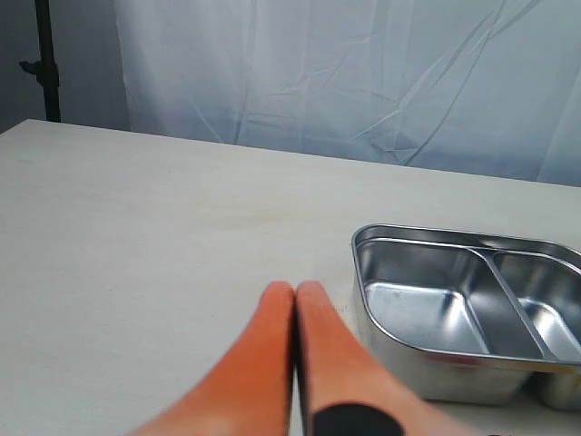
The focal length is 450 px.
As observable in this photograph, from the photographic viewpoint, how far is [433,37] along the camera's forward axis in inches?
25.59

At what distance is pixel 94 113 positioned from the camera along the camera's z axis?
2.470 ft

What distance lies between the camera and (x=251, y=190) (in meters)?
0.57

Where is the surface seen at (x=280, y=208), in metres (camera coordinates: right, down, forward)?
(-0.011, 0.013, 0.538)

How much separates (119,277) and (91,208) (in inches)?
4.94

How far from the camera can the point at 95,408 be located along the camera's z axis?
0.29m

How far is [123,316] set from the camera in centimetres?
36.4

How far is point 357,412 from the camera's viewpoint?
0.06 m

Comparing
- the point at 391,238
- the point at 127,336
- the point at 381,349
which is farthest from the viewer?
the point at 391,238

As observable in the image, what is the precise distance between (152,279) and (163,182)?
186mm

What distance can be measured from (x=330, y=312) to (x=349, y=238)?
40.5 cm

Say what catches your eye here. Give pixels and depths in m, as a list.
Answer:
- lunch box [455,369]: 0.297 m

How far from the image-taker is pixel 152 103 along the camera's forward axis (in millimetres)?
735

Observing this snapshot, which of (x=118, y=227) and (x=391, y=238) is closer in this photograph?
(x=391, y=238)

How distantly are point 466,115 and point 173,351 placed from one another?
22.27 inches

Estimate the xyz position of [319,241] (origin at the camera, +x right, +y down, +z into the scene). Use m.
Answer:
(0.033, 0.047, 0.487)

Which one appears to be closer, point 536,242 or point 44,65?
point 536,242

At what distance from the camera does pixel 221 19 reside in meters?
0.66
